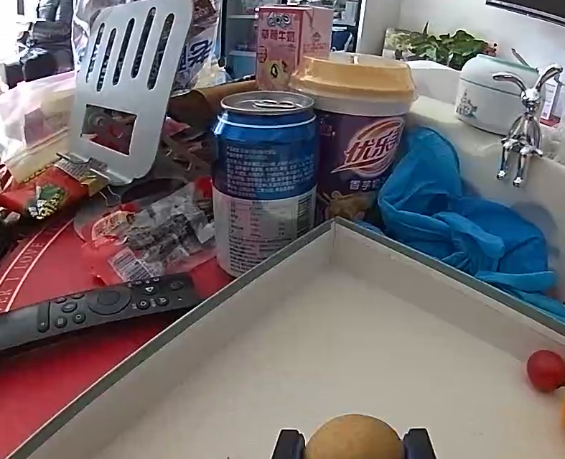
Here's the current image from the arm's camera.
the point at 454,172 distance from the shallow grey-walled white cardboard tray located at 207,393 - 8.3 inches
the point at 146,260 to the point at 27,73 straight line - 102.4 inches
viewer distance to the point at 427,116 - 11.7 inches
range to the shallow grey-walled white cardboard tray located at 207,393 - 7.9 inches
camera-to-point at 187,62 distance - 15.5 inches
